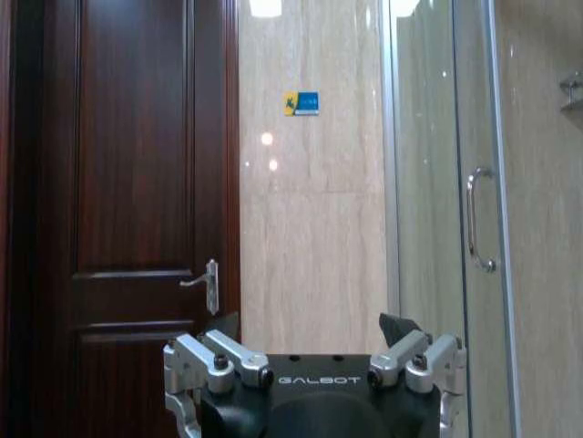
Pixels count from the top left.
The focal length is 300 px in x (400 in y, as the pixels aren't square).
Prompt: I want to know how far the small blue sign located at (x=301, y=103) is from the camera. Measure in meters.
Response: 0.948 meters or so.

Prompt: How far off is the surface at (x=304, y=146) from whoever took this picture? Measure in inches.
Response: I'd say 37.0 inches.

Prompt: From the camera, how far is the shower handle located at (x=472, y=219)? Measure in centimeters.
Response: The depth is 53.8 centimeters.

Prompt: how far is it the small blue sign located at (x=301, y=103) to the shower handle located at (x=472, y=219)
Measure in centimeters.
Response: I'd say 58.9 centimeters.

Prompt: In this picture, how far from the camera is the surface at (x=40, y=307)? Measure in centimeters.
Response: 98.0 centimeters, roughly.

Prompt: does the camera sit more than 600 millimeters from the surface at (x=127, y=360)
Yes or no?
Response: Yes

